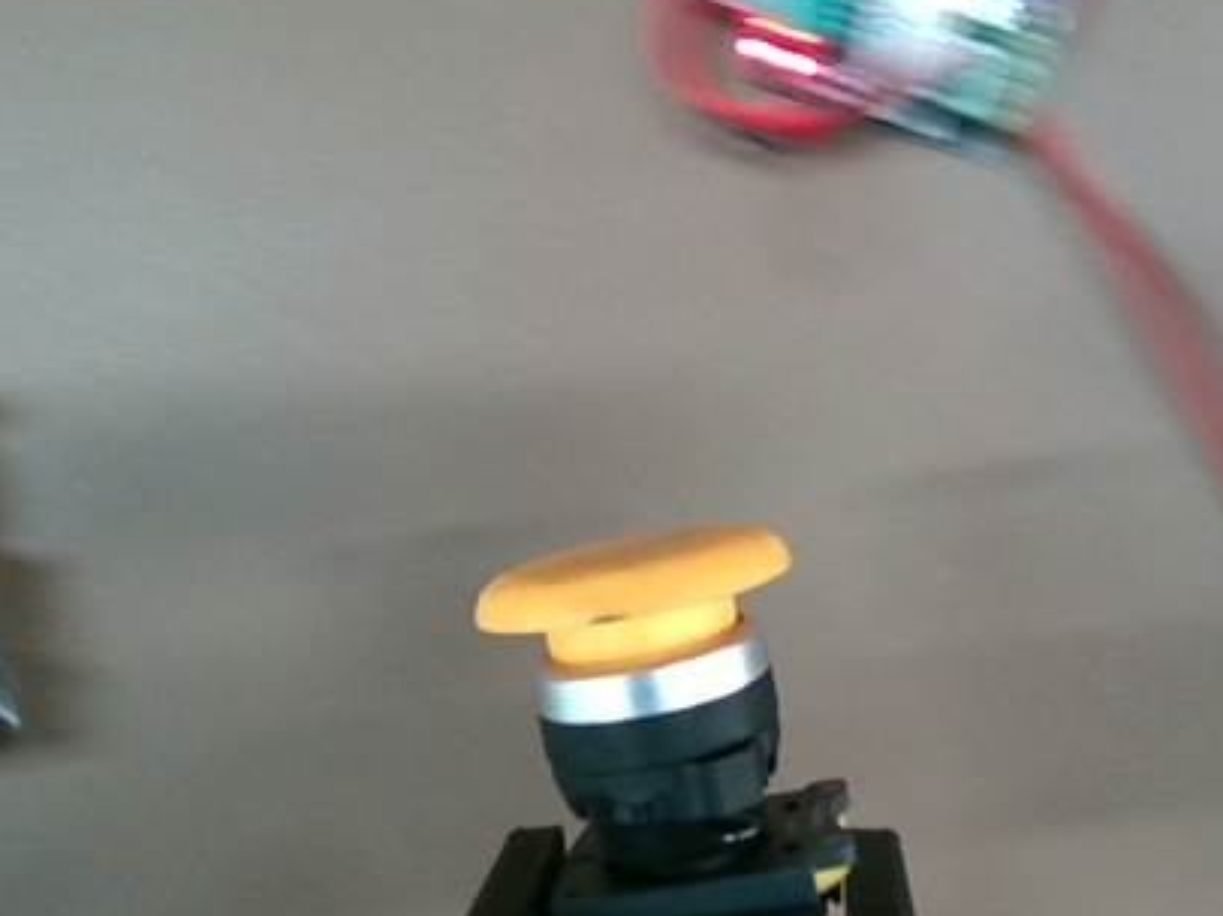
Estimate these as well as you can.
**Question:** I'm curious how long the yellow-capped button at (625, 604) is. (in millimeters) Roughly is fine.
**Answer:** 34 mm

